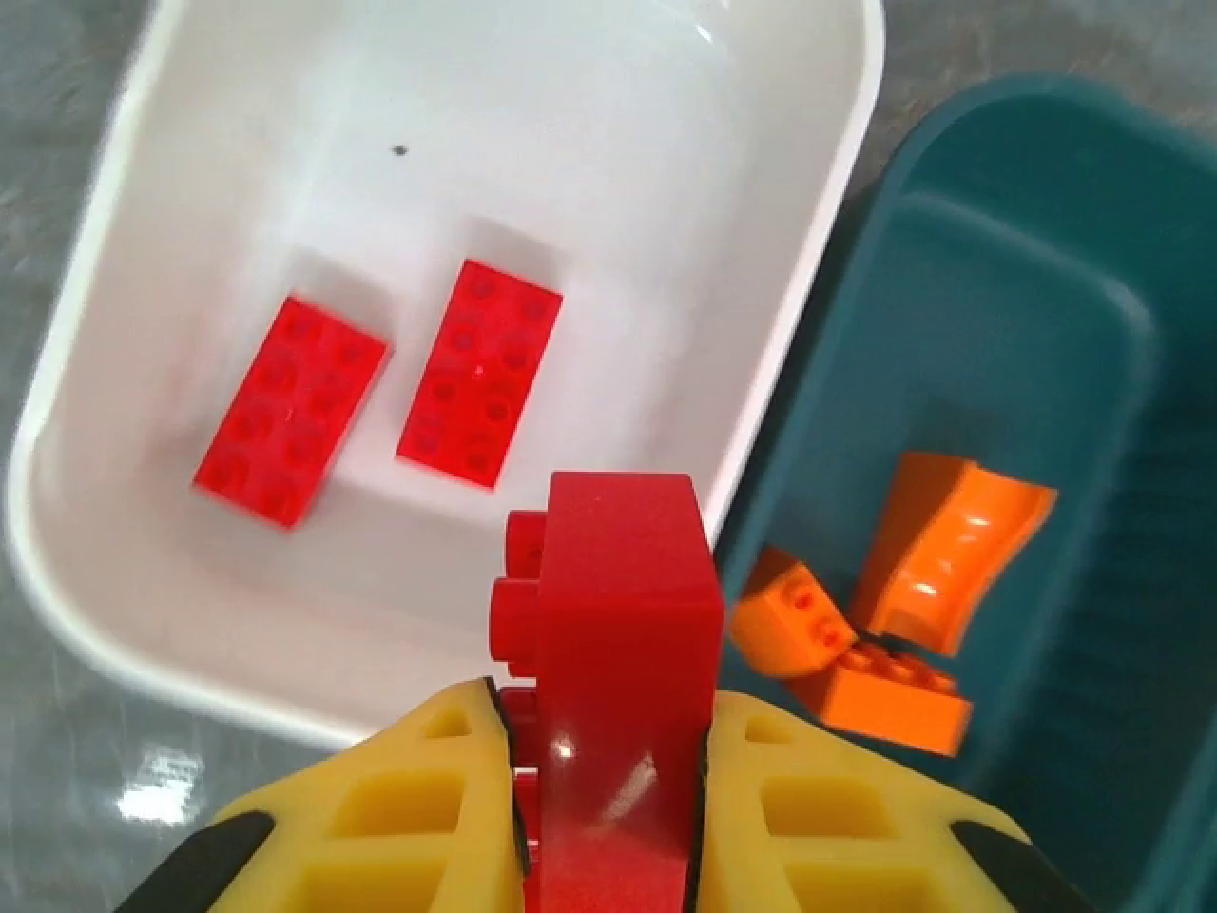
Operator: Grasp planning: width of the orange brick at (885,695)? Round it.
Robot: 1 inch
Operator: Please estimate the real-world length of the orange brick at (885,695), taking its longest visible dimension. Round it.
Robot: 2 inches
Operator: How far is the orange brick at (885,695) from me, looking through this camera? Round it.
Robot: 9 inches
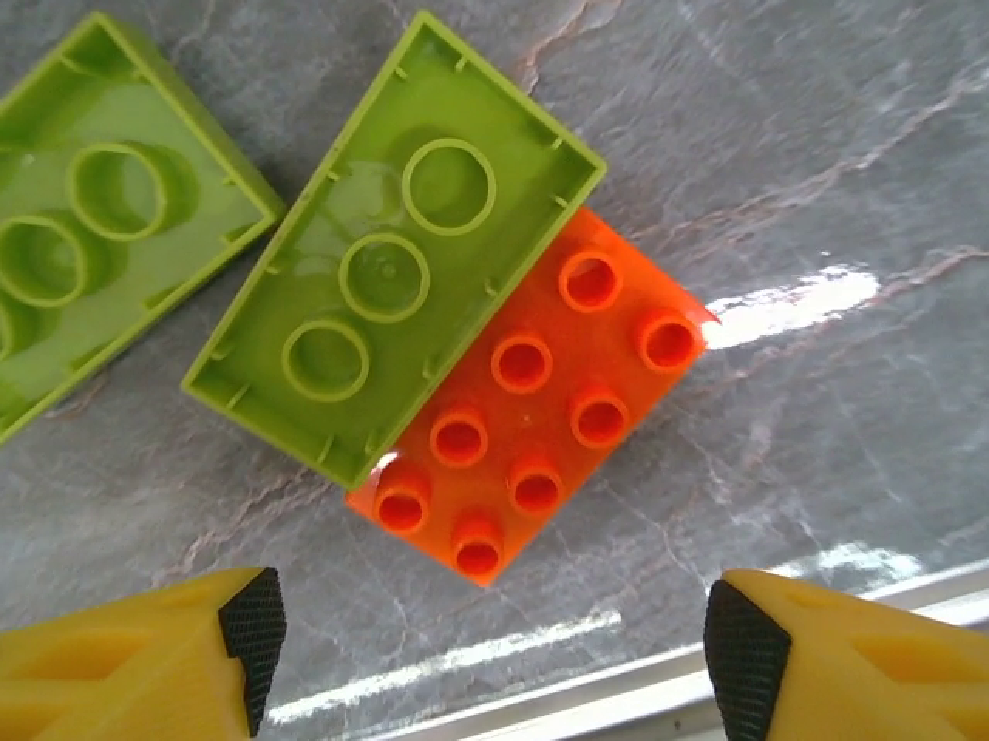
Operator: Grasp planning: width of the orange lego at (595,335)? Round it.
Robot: 1 inch
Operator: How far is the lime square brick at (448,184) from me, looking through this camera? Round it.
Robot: 3 inches
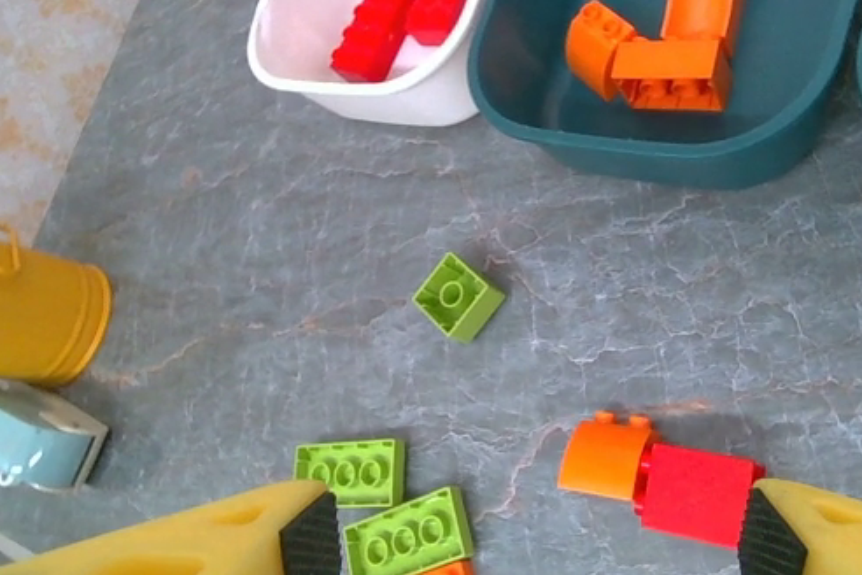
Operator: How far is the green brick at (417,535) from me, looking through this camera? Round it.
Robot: 13 inches
